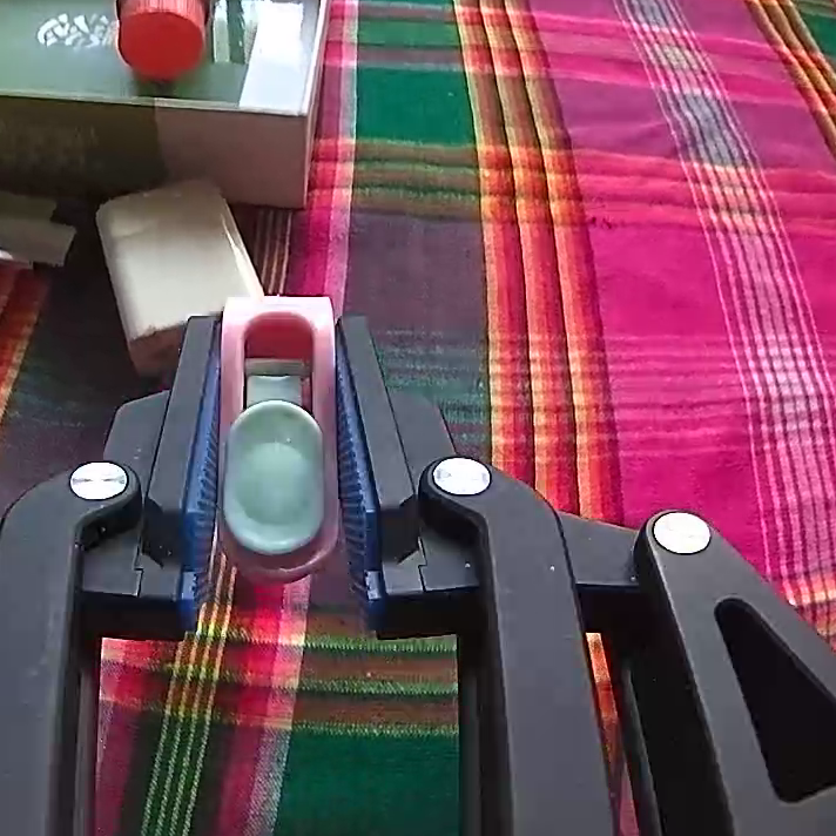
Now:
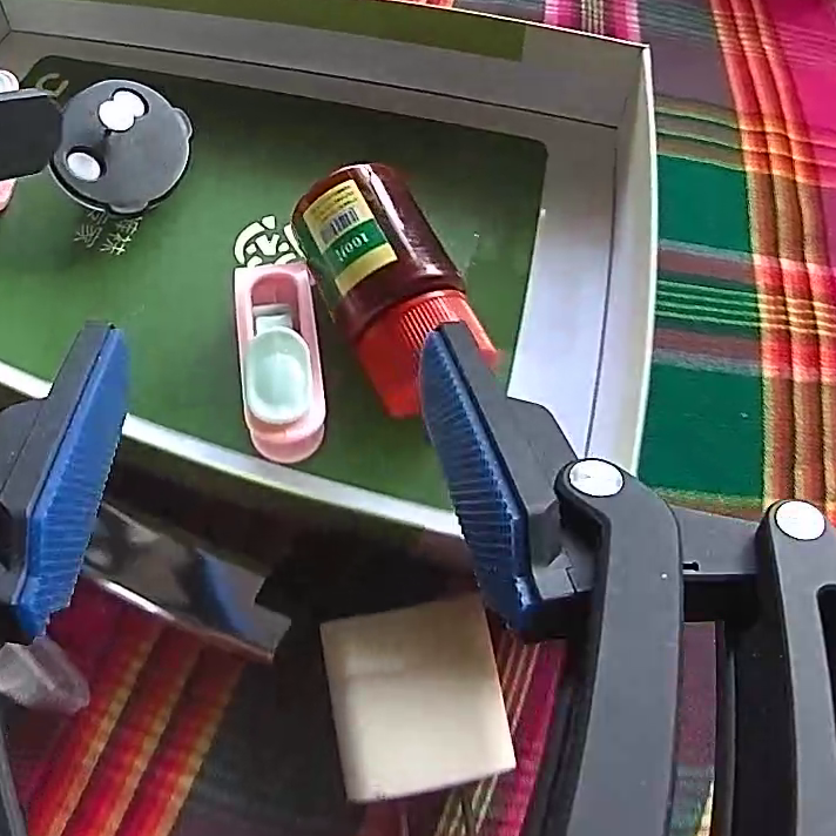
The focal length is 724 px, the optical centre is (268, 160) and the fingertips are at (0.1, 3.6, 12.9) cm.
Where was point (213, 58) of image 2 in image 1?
out of view
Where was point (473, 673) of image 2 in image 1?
[220, 231]
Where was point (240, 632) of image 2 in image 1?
[38, 251]
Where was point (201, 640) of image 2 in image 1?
[10, 269]
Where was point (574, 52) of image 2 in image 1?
out of view
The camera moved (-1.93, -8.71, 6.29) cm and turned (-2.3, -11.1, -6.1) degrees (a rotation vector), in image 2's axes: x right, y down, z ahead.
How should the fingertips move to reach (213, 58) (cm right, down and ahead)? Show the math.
In image 1: out of view, so can't triangulate
Depth ≈ 25.1 cm
Right of the camera = (x - centre x) × depth / focal length = (213 - 268) × 25.1 / 724 = -1.9 cm
Down from the camera = (y - centre y) × depth / focal length = (58 - 160) × 25.1 / 724 = -3.5 cm
From the fingertips = (right, down, depth) - fingertips = (-1.9, -3.5, 25.1) - (0.1, 3.6, 12.9) = (-2.0, -7.1, 12.2) cm
Is that point where the fingertips would close? no
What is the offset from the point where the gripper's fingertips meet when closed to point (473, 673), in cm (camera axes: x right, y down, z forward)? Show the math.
In image 1: (220, 231)
Lens distortion: too large to triangulate
Depth ≈ 10.7 cm
Right of the camera ≈ 3.9 cm
Down from the camera ≈ 9.7 cm
From the fingertips = (right, down, depth) - fingertips = (3.9, 9.7, 10.7) - (0.1, 3.6, 12.9) = (3.8, 6.1, -2.2) cm
Is that point where the fingertips would close? no
